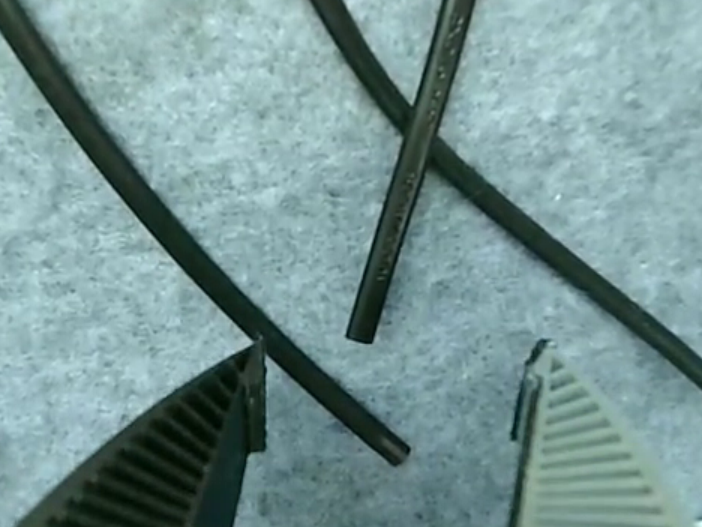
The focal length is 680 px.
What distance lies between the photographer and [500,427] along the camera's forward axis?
14.6cm

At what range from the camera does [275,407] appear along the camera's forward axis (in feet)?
0.466

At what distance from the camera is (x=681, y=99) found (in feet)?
0.392

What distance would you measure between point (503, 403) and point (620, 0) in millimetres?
78

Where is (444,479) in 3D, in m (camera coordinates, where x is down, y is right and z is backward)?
(0.048, 0.021, -0.152)

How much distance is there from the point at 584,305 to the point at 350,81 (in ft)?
0.207

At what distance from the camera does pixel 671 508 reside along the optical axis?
8.8 cm

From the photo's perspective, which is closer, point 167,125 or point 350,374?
point 167,125

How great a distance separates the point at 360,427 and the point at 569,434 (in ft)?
0.163

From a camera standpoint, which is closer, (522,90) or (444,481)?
(522,90)

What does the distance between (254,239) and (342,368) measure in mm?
33

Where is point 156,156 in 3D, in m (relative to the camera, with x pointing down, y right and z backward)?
(-0.019, -0.035, -0.119)

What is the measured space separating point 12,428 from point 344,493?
74mm

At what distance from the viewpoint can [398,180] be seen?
0.377 ft

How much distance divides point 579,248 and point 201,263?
7.1 cm

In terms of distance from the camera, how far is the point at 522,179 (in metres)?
0.124

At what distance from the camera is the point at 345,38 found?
110 mm

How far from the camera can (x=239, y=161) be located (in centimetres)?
12.0

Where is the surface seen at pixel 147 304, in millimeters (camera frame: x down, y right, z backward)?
(8, -40, -131)

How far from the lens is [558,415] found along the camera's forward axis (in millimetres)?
107
